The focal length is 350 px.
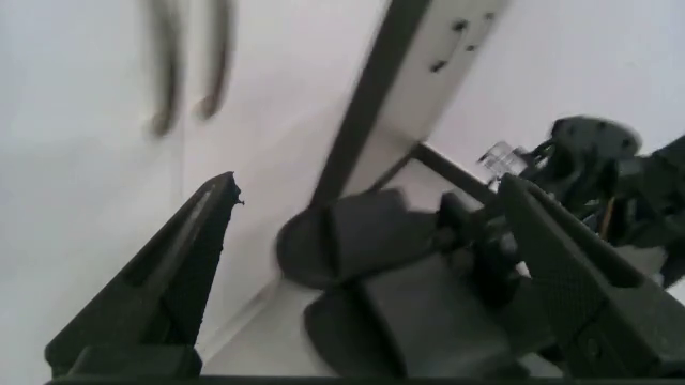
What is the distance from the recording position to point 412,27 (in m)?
0.58

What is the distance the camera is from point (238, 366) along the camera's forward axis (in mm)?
687

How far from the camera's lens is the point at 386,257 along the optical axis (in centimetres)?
30.9
